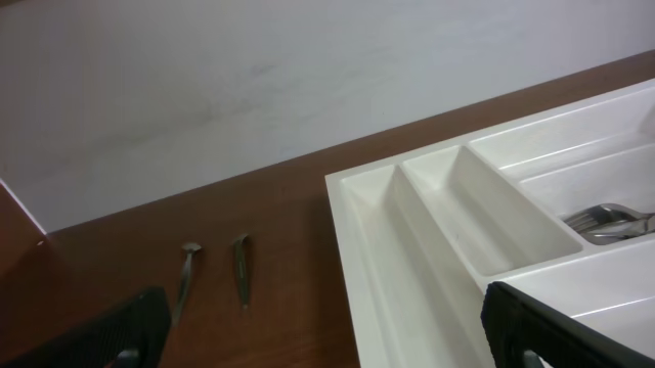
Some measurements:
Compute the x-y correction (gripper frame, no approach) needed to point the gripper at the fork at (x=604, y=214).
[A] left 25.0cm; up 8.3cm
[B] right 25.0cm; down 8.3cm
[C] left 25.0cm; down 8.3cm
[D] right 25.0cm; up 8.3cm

B

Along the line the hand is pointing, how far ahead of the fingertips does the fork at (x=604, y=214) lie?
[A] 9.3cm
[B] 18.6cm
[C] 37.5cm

B

